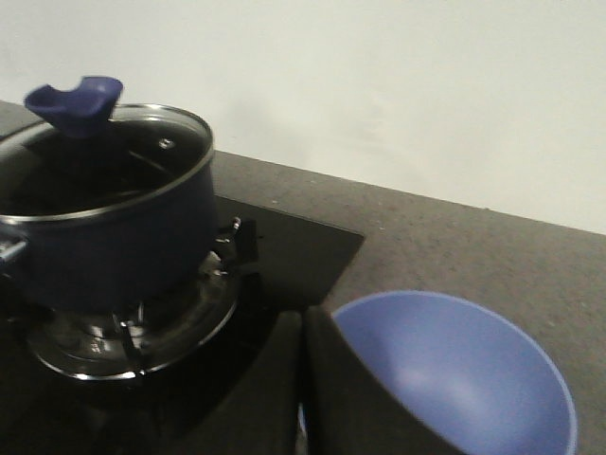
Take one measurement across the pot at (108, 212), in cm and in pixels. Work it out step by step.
Actual size ≈ 16.3 cm
Edges: (108, 78), (108, 310)
Apparent size = 310 - 78 = 232 px
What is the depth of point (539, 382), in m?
0.274
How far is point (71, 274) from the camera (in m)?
0.295
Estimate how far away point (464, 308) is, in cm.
30.9
